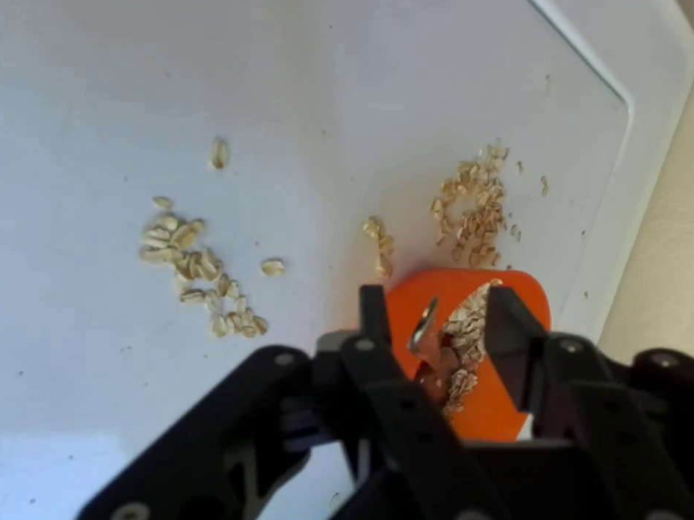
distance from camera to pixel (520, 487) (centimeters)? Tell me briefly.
Around 8.5 centimetres.
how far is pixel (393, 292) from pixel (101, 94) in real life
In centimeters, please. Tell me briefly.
Close to 15.5 centimetres.
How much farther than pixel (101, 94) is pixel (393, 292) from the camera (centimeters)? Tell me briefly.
Pixel (393, 292) is 10.3 centimetres farther back.
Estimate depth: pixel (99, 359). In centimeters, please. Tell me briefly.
17.8 centimetres.
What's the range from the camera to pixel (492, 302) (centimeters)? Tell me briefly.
I'd estimate 16.8 centimetres.
